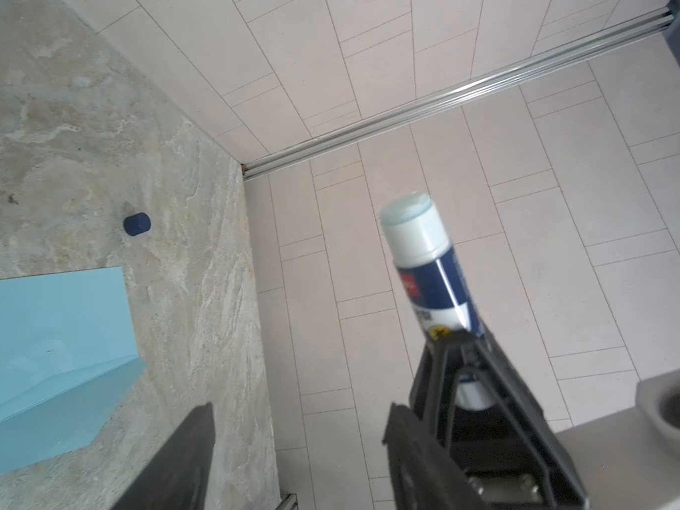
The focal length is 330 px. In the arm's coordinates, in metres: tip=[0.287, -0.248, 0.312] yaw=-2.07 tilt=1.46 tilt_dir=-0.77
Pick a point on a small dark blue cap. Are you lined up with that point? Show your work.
Small dark blue cap: pixel (138, 224)
Where the gripper would land if it went straight down: left of the image
Offset right in the image ≈ 0.101 m
Offset up in the image ≈ 0.301 m
Image right, in the arm's axes = (cos(yaw), sin(yaw)) = (cos(-2.07), sin(-2.07)) = (-0.479, -0.878)
Image up, in the arm's axes = (-sin(yaw), cos(yaw)) = (0.878, -0.479)
Move = offset right * image right + offset up * image up = 0.101 * (-0.479, -0.878) + 0.301 * (0.878, -0.479) = (0.216, -0.233) m
Goal = tip + move = (0.287, -0.248) + (0.216, -0.233) = (0.503, -0.481) m
Length of the move = sqrt(0.216^2 + (-0.233)^2) = 0.318 m
Lined up (within 0.02 m)? 0.318 >= 0.02, so no
